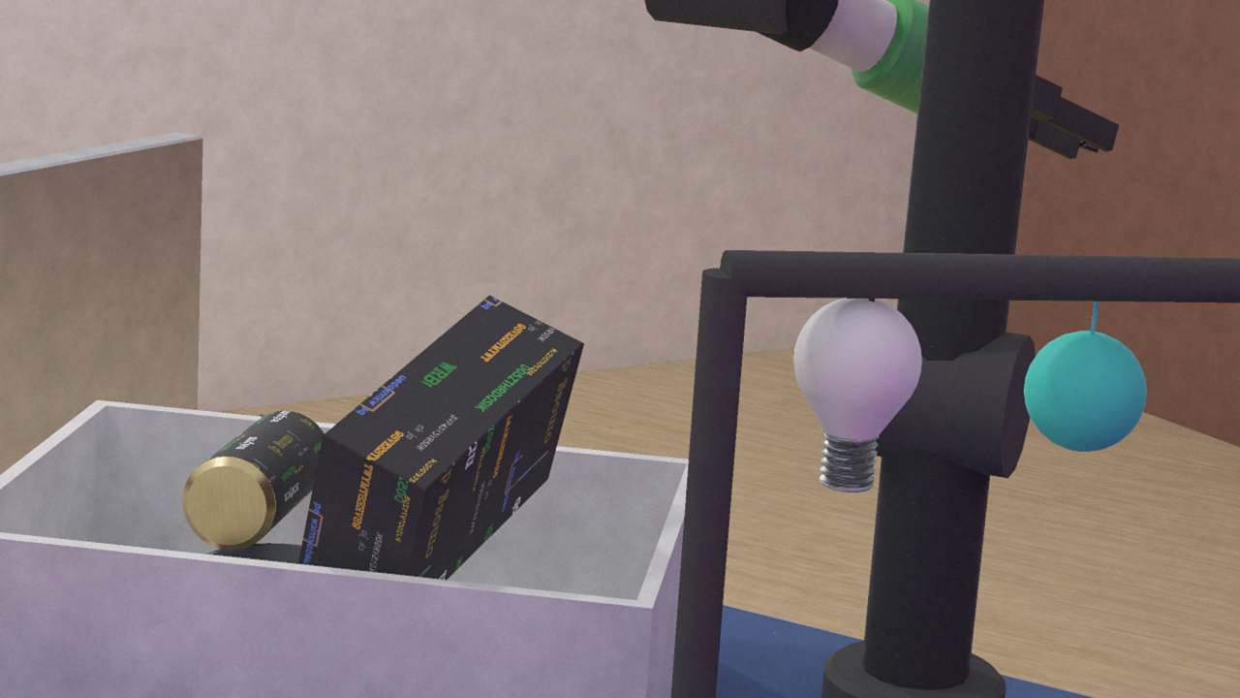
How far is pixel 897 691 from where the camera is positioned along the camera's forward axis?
4.474 feet

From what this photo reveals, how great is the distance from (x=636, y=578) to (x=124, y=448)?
32.8 cm

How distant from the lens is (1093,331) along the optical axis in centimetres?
114.0

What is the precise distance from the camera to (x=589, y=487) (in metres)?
1.480

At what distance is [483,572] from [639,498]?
4.31 inches

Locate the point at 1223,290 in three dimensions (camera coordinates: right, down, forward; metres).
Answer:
(0.282, -0.027, 1.139)

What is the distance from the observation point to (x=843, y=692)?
4.498 ft

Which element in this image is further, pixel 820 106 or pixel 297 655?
pixel 820 106

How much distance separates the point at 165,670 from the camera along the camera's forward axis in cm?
126.9

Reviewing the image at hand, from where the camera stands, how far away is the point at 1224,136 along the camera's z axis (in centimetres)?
513.4

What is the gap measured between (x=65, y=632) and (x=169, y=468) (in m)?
0.252

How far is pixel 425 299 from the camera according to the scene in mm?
5160

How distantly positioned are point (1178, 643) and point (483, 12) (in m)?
1.990

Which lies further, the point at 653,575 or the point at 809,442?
the point at 809,442

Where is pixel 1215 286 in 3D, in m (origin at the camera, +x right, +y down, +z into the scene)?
(0.278, -0.029, 1.137)

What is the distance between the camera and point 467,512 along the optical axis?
1304mm

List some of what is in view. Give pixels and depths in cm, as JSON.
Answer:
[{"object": "box", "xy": [443, 448], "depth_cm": 125.5}, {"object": "can", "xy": [253, 481], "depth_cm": 133.9}]

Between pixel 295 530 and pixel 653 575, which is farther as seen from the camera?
pixel 295 530
